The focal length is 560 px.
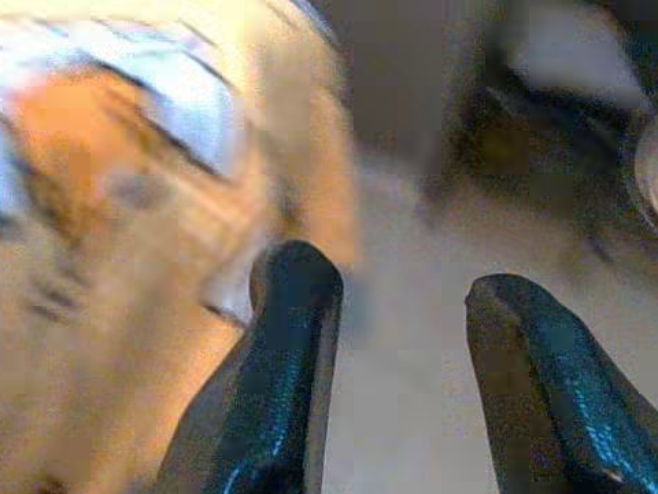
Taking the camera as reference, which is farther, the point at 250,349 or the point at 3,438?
the point at 3,438

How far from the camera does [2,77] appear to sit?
0.381 m

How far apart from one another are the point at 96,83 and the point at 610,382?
17.36 inches

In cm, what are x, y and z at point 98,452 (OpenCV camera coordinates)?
(-19.5, 17.3, 48.1)

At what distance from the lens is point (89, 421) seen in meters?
0.463

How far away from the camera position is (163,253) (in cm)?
44.6

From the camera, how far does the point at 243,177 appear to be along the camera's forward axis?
0.496m

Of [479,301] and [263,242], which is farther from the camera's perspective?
[263,242]

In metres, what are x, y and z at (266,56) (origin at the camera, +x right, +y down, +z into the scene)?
(-0.069, -0.209, 0.616)

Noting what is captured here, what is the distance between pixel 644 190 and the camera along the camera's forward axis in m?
1.153

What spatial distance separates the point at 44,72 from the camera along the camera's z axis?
0.403 m

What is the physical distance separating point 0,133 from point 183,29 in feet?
0.671

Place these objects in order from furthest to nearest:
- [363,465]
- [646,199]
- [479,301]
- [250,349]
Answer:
1. [646,199]
2. [363,465]
3. [479,301]
4. [250,349]

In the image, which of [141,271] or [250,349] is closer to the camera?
[250,349]

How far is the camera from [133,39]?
1.543ft

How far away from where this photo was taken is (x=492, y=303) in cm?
9.0

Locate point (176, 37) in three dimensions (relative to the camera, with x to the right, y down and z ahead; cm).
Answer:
(-13.5, -18.5, 49.8)

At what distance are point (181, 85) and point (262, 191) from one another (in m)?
0.114

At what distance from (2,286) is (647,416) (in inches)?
15.30

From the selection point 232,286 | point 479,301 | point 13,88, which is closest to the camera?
point 479,301

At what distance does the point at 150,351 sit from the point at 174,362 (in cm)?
3.5

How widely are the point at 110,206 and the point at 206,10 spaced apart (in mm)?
241

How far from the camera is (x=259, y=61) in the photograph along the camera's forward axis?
0.600 metres
